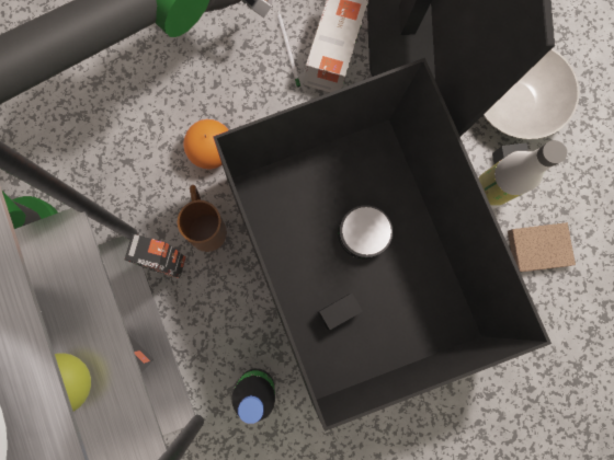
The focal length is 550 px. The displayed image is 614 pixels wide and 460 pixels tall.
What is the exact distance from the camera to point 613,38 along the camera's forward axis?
1.018 meters

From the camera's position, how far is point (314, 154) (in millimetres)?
950

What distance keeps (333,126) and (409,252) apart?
0.799 ft

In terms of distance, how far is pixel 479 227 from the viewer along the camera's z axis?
77.3 cm

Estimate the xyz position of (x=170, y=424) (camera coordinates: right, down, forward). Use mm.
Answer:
(-218, 312, 861)

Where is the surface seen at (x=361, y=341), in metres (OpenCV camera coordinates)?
(0.088, 0.182, 0.905)

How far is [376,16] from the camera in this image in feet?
3.245

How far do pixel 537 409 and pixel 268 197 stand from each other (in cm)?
55.2

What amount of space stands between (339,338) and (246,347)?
0.502 feet

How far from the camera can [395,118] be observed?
3.072 ft

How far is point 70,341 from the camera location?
0.644m

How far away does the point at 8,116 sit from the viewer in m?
0.932

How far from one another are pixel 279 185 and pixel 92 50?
0.402m

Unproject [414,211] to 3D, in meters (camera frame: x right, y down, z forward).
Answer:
(0.180, -0.030, 0.945)

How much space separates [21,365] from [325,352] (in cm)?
55.6

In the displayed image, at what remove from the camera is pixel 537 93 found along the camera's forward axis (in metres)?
0.988

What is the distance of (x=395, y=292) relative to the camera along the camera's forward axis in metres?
0.921
